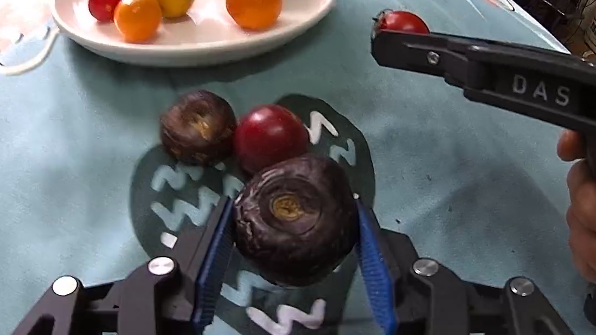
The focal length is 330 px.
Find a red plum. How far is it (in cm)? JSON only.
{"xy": [270, 138], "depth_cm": 16.2}
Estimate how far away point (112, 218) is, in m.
0.15
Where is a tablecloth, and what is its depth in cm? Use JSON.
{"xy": [21, 165], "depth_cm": 14.8}
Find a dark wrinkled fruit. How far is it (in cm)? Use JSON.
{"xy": [296, 227], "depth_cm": 10.1}
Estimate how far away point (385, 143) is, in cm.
20.6
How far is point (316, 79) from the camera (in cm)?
23.4
